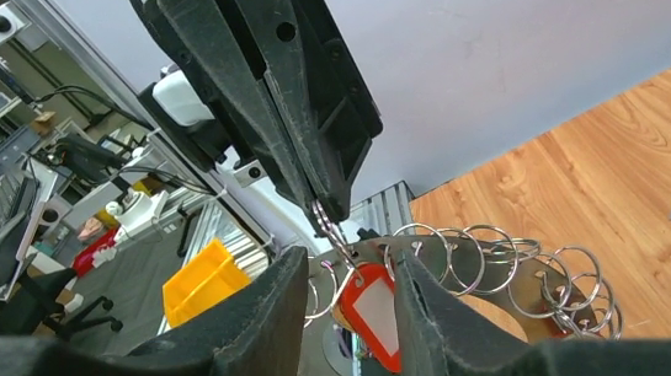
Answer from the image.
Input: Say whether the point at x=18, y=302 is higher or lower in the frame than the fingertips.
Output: Lower.
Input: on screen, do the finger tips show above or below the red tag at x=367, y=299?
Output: Above.
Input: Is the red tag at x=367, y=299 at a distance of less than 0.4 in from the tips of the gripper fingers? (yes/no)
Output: No.
